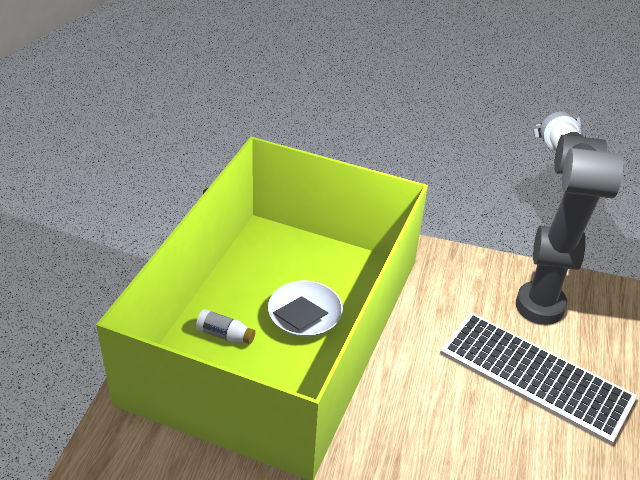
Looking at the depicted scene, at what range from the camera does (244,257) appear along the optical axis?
72.75 inches

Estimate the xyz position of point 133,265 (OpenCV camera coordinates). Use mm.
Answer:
(-670, 92, 3010)

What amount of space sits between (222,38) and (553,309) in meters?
2.95

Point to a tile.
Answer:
(300,313)

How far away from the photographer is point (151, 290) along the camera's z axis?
154.8 cm

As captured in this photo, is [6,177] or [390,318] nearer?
[390,318]

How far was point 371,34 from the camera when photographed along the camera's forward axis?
4357 mm

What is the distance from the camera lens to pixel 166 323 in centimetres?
165.8

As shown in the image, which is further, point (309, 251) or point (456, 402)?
point (309, 251)

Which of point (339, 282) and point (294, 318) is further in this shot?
point (339, 282)

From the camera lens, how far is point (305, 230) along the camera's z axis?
192.2 cm

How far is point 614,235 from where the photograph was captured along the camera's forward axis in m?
3.25

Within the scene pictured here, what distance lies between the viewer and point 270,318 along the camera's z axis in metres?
1.72

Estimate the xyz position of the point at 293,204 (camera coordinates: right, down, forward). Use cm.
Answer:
(-6.0, -8.0, 188.5)

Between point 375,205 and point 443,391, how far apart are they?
429 millimetres

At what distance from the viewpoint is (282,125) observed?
3.71 meters

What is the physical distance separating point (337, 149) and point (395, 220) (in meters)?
1.82

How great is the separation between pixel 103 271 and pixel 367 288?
147.4 cm

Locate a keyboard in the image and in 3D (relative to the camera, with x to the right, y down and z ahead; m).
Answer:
[540,377], at (0.425, 0.265, 1.615)
